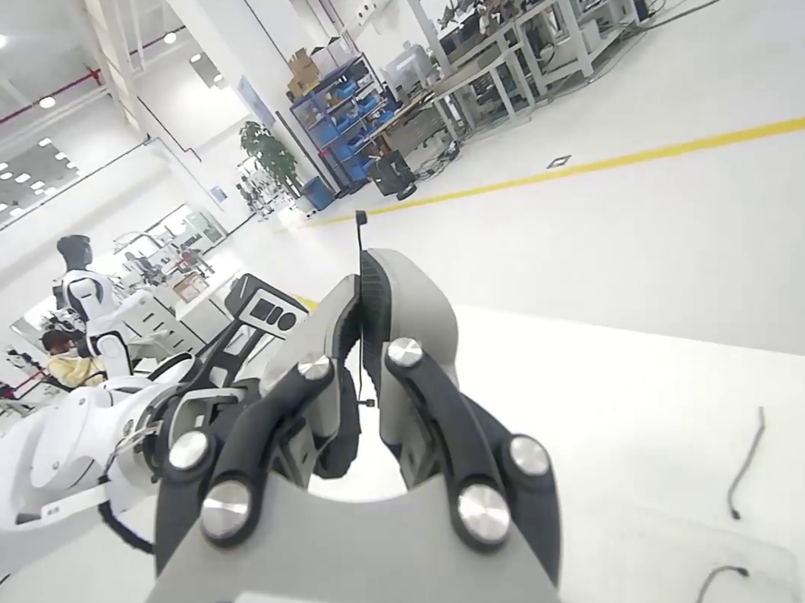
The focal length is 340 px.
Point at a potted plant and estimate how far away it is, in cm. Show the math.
Position in the image: (259, 142)
Opposite edges: (242, 127), (297, 179)
Size in pixels = √((297 - 242)² + (179 - 127)²) = 76 px
Actual size ≈ 113.0 cm
Distance from the camera = focal length · actual size / size in pixels = 340 · 113.0 / 76 = 505.5 cm
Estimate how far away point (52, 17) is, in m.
4.38
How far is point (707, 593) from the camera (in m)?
0.22
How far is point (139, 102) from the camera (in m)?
5.67
